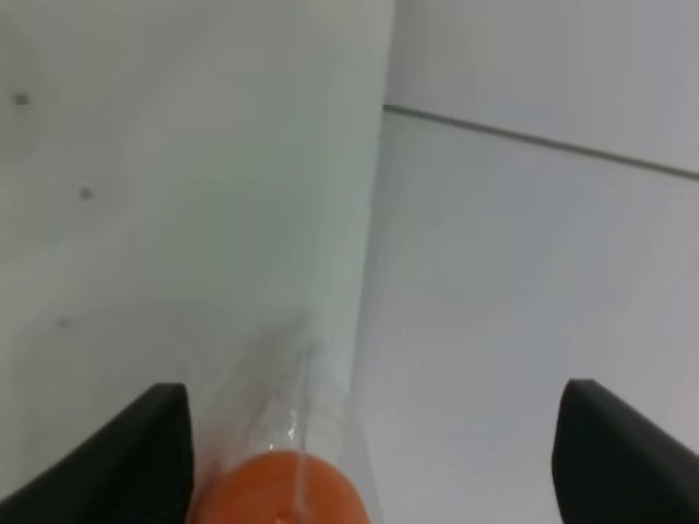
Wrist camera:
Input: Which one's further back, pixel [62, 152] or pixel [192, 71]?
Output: pixel [192, 71]
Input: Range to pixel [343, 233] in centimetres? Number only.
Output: 31
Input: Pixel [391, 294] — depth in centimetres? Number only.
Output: 37
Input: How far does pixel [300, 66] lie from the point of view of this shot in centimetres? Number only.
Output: 25
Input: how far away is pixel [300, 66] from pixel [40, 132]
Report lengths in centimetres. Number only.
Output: 13
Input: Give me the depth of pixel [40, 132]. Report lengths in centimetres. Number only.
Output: 13
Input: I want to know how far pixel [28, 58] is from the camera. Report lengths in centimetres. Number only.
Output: 13
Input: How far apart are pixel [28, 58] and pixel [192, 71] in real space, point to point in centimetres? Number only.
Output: 5
